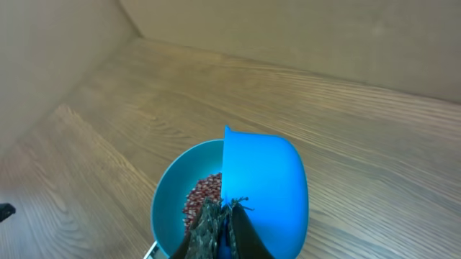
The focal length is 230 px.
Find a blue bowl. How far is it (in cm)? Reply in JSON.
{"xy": [199, 162], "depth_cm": 37.1}
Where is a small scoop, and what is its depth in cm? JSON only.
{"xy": [263, 169], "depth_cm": 12.1}
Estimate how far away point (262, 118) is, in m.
0.480
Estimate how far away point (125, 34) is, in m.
0.942
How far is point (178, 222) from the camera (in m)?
0.339
